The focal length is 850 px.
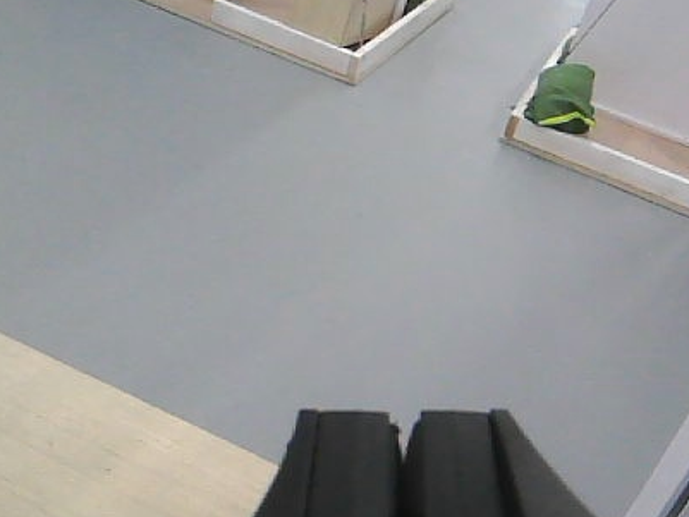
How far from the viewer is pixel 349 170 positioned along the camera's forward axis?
2179 millimetres

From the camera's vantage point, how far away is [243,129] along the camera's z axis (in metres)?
2.231

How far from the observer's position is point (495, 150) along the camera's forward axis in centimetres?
246.3

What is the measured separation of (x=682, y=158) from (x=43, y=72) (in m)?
1.930

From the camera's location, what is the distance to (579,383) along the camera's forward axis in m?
1.708

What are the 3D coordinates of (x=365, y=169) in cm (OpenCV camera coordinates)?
(5.0, -23.5, 220.5)

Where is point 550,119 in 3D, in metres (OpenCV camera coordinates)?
(0.603, -0.412, 2.453)

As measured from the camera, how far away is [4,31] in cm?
239.9

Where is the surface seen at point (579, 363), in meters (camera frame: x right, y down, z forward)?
(0.494, 0.222, 1.762)

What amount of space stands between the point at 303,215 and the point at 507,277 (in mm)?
499

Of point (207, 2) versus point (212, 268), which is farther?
point (207, 2)

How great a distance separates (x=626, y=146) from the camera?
8.674 ft

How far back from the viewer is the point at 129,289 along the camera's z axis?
64.40 inches

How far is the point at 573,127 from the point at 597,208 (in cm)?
29.4

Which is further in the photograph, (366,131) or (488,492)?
(366,131)

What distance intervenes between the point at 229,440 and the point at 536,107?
1532 millimetres

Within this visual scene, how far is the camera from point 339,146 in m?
2.267

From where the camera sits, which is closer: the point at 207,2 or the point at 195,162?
the point at 195,162

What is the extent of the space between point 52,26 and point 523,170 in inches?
55.56

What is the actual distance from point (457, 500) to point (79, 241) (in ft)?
5.648

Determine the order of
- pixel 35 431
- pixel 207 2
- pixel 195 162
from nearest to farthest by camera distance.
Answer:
1. pixel 35 431
2. pixel 195 162
3. pixel 207 2

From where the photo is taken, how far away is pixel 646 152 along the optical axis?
104.29 inches

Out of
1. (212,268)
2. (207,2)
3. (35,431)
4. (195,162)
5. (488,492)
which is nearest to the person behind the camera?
(488,492)
